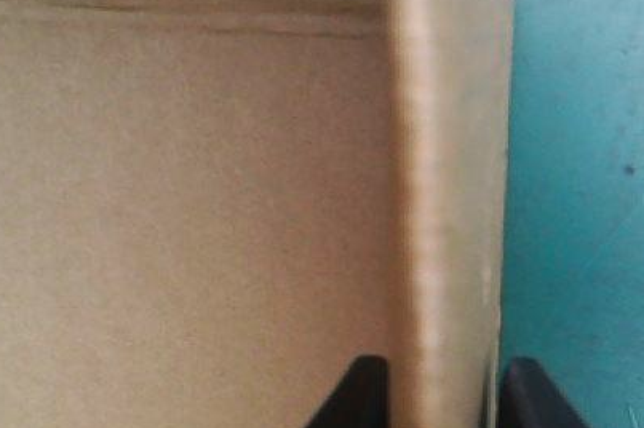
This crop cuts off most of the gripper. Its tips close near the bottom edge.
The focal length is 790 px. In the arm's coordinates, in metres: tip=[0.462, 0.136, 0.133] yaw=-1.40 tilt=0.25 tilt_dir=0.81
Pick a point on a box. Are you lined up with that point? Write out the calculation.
Box: pixel (218, 104)
Going straight down, the gripper lands at: (445, 414)
Gap right in the picture ≈ -0.057 m
Gap up in the picture ≈ 0.045 m
Picture right, in the arm's axes = (cos(yaw), sin(yaw)) = (cos(-1.40), sin(-1.40)) = (0.170, -0.985)
Picture up, in the arm's axes = (-sin(yaw), cos(yaw)) = (0.985, 0.170)
Move = gap right · picture right + gap up · picture up = -0.057 · (0.170, -0.985) + 0.045 · (0.985, 0.170) = (0.035, 0.064) m
Goal = tip + move = (0.462, 0.136) + (0.035, 0.064) = (0.497, 0.200) m
Length of the move = √(0.035² + 0.064²) = 0.073 m
Lined up (within 0.02 m)? 0.073 ≥ 0.02, so no
